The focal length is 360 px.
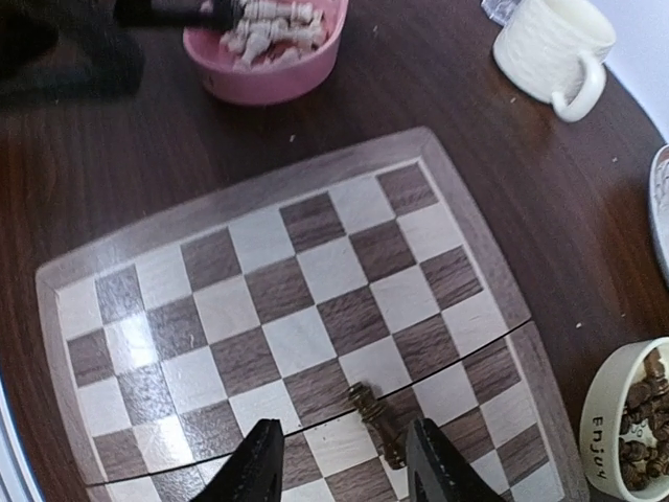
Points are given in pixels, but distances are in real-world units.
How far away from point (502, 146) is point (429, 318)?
0.162m

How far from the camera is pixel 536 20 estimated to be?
0.221 meters

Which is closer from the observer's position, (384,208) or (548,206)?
(384,208)

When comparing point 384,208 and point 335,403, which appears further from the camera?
point 384,208

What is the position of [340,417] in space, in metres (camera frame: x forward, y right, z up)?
(0.167, 0.000, -0.086)

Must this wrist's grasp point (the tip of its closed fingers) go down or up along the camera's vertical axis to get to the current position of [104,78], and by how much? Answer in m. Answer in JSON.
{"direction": "up", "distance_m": 0.101}

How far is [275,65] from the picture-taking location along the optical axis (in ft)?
0.715

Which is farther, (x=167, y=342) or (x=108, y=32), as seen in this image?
(x=167, y=342)

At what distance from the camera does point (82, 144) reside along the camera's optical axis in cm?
23.5

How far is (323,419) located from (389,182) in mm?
140

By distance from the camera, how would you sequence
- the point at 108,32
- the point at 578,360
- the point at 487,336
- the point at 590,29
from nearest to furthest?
the point at 108,32
the point at 487,336
the point at 578,360
the point at 590,29

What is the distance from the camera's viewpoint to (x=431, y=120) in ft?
0.851

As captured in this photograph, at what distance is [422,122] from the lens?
0.258 m

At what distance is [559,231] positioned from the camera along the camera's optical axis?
23.8cm

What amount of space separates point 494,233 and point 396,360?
118mm

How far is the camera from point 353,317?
0.603 feet

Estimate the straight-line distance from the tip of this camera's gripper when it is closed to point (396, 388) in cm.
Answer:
8.8

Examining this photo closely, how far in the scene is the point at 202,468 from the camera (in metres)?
0.152

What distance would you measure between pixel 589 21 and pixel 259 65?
0.309m

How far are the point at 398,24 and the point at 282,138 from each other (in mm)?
179

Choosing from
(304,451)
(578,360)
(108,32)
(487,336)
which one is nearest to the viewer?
(108,32)

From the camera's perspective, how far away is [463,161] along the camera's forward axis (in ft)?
0.818

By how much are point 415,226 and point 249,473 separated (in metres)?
0.164

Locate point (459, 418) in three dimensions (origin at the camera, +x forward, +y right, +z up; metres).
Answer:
(0.170, 0.065, -0.092)

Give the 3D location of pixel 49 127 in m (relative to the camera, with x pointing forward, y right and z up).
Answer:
(0.239, -0.269, 0.112)

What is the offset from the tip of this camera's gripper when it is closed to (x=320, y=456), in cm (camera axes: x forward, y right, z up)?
(6.8, -1.1, -5.2)

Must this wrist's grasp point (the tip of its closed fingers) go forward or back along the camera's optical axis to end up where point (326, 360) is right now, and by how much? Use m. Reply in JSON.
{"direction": "forward", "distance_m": 0.084}
